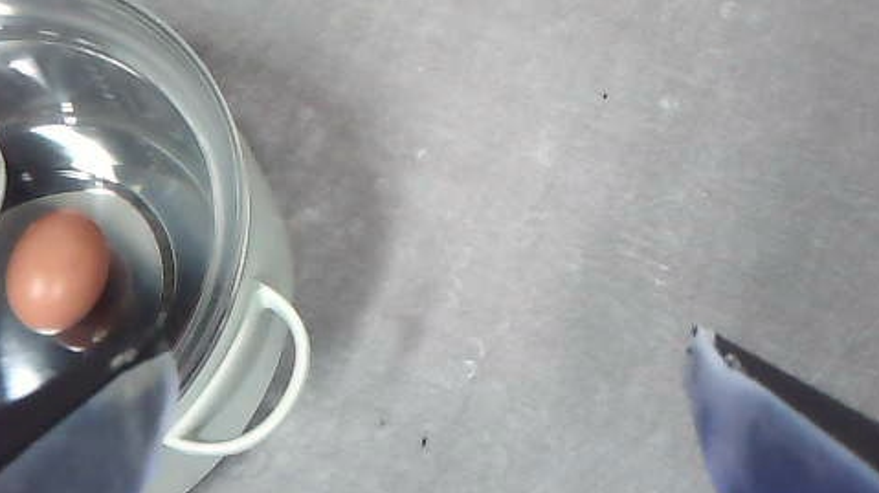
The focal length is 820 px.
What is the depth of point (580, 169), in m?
0.50
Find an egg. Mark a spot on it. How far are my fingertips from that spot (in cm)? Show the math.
Where the fingertips would meet: at (432, 347), depth ≈ 13.4 cm
Egg: at (57, 270), depth ≈ 38.3 cm
Ahead = object depth − fingertip depth = 38.3 − 13.4 = 24.9 cm
Right of the fingertips ≈ -17.3 cm
Down from the fingertips ≈ 1.2 cm
Distance = √(ahead² + right² + down²) = √(24.9² + (-17.3)² + 1.2²) = 30.3 cm
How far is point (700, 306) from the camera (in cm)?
47.0
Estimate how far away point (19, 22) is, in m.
0.37
